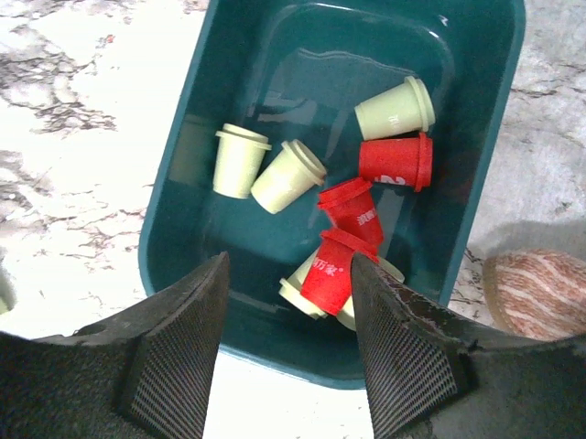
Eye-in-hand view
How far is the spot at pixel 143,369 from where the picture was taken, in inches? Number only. 2.6
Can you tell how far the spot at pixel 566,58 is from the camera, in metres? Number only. 0.239
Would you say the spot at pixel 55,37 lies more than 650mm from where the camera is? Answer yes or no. No
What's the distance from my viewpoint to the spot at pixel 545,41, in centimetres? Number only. 24.0
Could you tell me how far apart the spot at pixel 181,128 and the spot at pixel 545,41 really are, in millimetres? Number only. 246
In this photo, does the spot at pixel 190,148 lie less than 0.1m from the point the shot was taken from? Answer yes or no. No
